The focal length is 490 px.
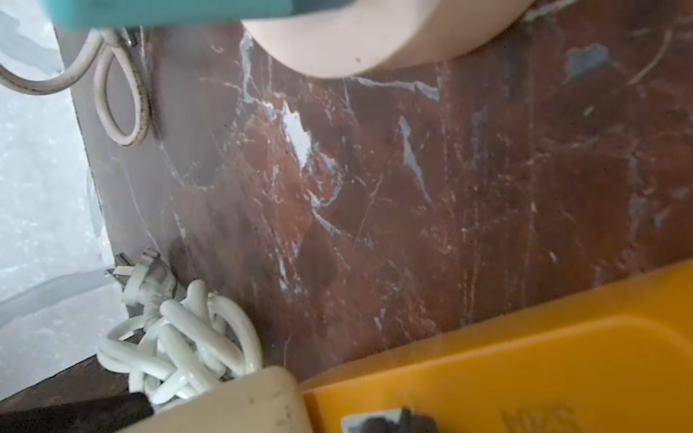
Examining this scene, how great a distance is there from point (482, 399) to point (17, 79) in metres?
0.262

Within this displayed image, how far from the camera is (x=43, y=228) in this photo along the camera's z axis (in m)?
0.505

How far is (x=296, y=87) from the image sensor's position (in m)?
0.163

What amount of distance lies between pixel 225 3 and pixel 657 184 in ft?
0.250

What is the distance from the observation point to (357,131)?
14.4 cm

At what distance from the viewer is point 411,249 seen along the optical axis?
0.140 meters

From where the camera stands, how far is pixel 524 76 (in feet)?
0.309

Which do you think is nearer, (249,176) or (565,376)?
(565,376)

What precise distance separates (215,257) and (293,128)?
0.123 metres

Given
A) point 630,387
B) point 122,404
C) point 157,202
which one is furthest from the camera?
point 157,202

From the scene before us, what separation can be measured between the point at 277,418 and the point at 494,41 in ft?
0.326

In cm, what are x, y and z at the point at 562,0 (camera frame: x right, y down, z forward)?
(4.0, -3.8, 8.3)

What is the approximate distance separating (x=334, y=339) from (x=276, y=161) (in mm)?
67

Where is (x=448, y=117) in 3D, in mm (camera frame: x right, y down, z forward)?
(25, -23, 114)

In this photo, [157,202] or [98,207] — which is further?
[98,207]

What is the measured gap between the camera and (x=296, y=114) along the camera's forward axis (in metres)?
0.168

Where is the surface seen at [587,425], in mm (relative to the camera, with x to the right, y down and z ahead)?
(34, 27, 68)

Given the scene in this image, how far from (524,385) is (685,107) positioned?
0.049 m

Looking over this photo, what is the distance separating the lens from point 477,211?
116 millimetres

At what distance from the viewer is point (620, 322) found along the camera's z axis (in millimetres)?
61

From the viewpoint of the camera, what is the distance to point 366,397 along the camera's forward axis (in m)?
0.112

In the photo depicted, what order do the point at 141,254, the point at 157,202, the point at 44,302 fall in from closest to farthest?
the point at 157,202, the point at 141,254, the point at 44,302

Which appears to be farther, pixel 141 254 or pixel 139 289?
pixel 141 254
